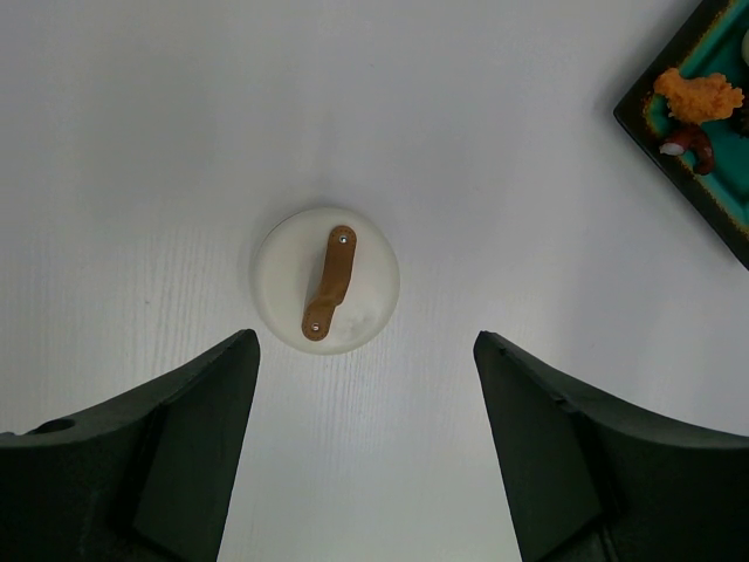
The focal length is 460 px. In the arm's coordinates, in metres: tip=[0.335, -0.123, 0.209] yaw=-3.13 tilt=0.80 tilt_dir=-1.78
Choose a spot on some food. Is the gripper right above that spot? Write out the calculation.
Food: at (698, 100)
Spot straight below the gripper: (321, 292)
Error right in the image: about 0.288 m
Error up in the image: about 0.145 m
Image right, in the arm's axes = (cos(yaw), sin(yaw)) = (cos(-3.13), sin(-3.13)) = (-1.000, -0.012)
Image up, in the arm's axes = (-sin(yaw), cos(yaw)) = (0.012, -1.000)
Move = error right * image right + error up * image up = 0.288 * (-1.000, -0.012) + 0.145 * (0.012, -1.000) = (-0.286, -0.148) m
New position = tip + move = (0.335, -0.123) + (-0.286, -0.148) = (0.049, -0.271) m
Length of the move = sqrt((-0.286)^2 + (-0.148)^2) = 0.322 m
Lined up (within 0.02 m)? 0.322 >= 0.02, so no
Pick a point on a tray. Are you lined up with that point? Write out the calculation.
Tray: at (706, 47)
Spot straight below the gripper: (321, 292)
Error right in the image: about 0.316 m
Error up in the image: about 0.195 m
Image right, in the arm's axes = (cos(yaw), sin(yaw)) = (cos(-3.13), sin(-3.13)) = (-1.000, -0.012)
Image up, in the arm's axes = (-sin(yaw), cos(yaw)) = (0.012, -1.000)
Move = error right * image right + error up * image up = 0.316 * (-1.000, -0.012) + 0.195 * (0.012, -1.000) = (-0.314, -0.199) m
New position = tip + move = (0.335, -0.123) + (-0.314, -0.199) = (0.021, -0.322) m
Length of the move = sqrt((-0.314)^2 + (-0.199)^2) = 0.372 m
Lined up (within 0.02 m)? 0.372 >= 0.02, so no
